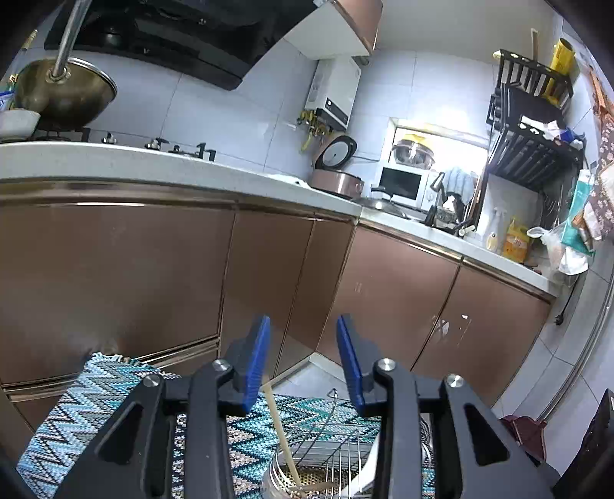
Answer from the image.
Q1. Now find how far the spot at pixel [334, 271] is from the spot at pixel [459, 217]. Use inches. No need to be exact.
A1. 31

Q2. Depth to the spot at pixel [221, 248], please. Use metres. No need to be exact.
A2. 0.45

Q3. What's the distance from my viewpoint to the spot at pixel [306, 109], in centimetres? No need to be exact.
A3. 117

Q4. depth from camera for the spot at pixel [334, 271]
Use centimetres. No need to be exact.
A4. 93

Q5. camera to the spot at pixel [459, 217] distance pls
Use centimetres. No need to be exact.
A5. 106

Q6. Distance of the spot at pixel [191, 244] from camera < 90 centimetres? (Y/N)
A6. Y

